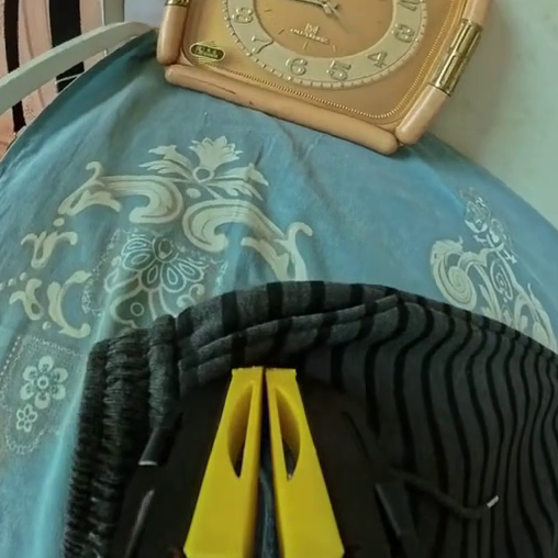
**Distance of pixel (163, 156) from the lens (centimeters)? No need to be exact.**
39 centimeters

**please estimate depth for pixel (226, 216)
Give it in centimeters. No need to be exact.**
35 centimeters

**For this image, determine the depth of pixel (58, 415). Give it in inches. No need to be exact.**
8 inches

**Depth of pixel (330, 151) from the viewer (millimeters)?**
488 millimeters

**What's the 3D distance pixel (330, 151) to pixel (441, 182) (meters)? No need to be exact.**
0.22 meters

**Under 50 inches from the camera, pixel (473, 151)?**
yes

